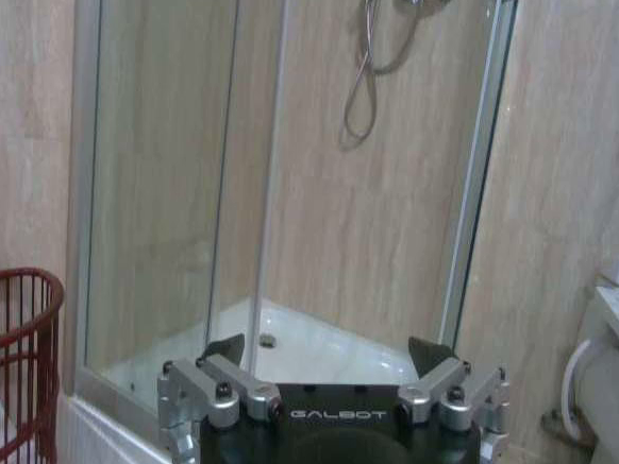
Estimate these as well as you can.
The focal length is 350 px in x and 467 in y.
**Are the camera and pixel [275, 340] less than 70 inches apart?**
yes

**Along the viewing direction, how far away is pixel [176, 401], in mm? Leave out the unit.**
165

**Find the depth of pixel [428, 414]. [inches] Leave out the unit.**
5.6

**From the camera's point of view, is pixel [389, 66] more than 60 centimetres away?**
yes

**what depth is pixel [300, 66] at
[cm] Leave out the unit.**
142.7

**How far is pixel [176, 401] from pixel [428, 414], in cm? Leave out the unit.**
11.5

